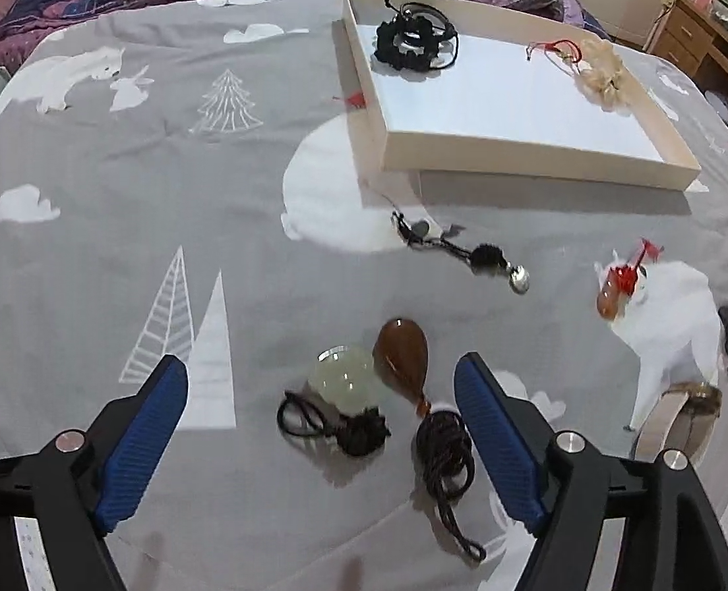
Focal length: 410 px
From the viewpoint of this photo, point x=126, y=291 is 19.2 cm away.
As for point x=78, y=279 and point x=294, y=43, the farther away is point x=294, y=43.
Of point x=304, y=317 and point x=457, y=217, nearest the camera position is point x=304, y=317.
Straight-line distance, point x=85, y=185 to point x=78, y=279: 7.4 cm.
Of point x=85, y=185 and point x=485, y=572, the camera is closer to point x=485, y=572.
